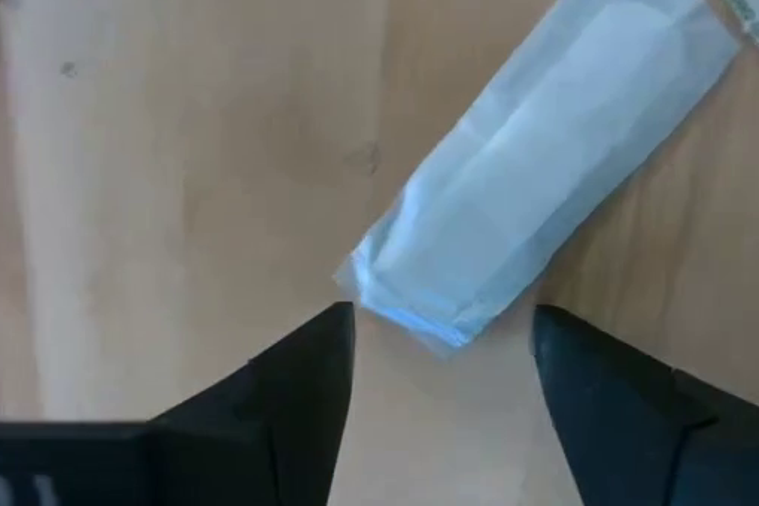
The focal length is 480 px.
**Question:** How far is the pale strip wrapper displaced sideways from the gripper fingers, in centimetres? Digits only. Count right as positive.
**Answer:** +1.4

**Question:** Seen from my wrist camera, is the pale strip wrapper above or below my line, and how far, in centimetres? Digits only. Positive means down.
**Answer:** -3.5

